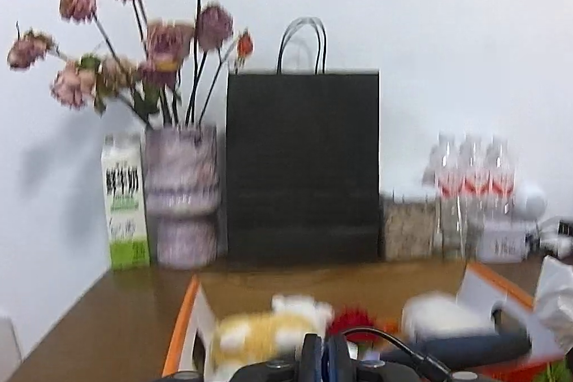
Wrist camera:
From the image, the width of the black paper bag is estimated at 0.25 m.
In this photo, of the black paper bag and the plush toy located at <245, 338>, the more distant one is the black paper bag.
